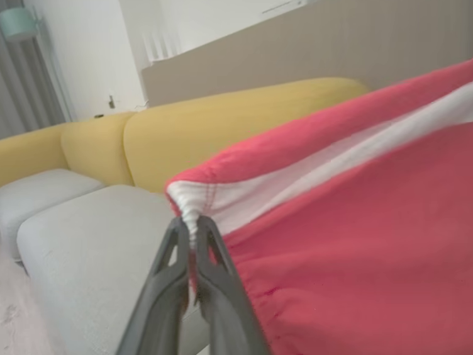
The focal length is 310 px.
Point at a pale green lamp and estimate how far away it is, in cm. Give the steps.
Position in the image: (17, 23)
Endpoints: (0, 28), (37, 20)
Apparent size = √((37 - 0)² + (28 - 20)²) = 38 px
True size ≈ 30.8 cm
Distance = focal length · true size / apparent size = 310 · 30.8 / 38 = 251.3 cm
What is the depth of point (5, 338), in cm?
115.5
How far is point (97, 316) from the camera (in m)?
0.62
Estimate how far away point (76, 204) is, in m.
1.34
